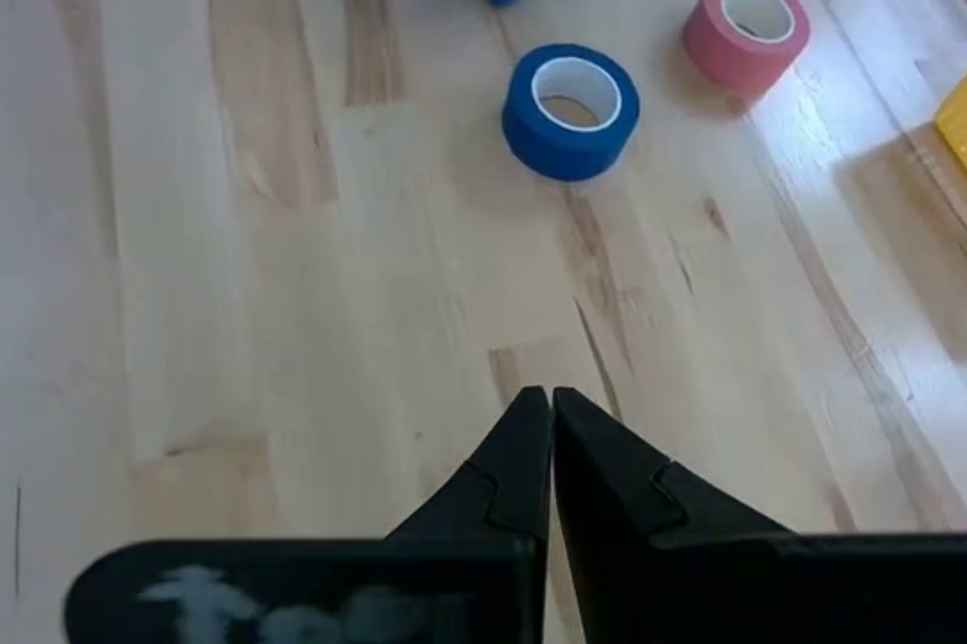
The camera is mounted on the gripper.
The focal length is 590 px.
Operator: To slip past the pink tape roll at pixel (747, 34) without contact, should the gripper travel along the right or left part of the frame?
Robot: left
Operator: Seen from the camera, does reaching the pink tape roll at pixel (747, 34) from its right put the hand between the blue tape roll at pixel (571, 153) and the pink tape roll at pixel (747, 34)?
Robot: no
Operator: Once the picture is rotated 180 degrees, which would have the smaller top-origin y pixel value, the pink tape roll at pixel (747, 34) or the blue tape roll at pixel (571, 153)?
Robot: the blue tape roll
